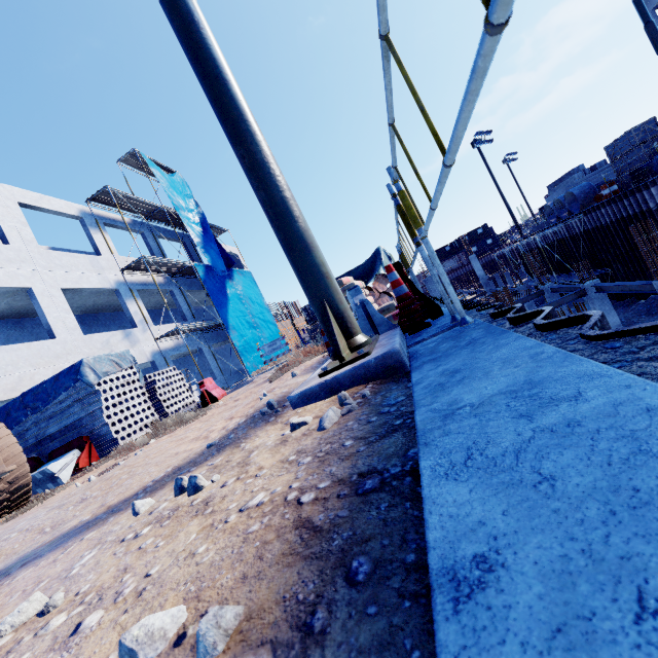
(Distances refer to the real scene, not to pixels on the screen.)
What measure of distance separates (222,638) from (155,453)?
5.09 m

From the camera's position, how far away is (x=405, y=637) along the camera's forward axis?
529 millimetres

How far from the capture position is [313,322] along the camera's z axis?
1397 cm

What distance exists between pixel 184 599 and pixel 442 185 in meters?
1.64

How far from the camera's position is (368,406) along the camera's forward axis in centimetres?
191

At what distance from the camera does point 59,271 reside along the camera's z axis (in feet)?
45.8

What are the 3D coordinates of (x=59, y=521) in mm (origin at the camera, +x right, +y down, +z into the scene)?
(-3044, 2174, 3711)

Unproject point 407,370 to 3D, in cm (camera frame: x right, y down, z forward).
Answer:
(58, 31, 242)

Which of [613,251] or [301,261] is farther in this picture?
[613,251]

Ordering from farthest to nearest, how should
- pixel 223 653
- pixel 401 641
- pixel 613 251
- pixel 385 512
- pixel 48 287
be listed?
pixel 613 251 > pixel 48 287 > pixel 385 512 > pixel 223 653 > pixel 401 641

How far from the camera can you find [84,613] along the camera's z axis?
1.09 meters

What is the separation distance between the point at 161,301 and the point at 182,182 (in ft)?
29.0

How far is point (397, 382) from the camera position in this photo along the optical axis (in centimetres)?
219

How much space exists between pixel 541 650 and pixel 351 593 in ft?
1.20

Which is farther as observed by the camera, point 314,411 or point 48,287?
point 48,287

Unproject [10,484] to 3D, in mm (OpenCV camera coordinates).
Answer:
(-5516, 2700, 5703)

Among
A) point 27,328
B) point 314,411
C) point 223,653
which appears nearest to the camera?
point 223,653

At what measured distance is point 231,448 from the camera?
2467mm

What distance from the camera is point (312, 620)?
0.64 meters

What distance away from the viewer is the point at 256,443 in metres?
2.27

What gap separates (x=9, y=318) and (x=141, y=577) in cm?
1987

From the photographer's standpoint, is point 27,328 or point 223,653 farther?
point 27,328

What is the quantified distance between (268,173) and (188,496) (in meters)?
2.73
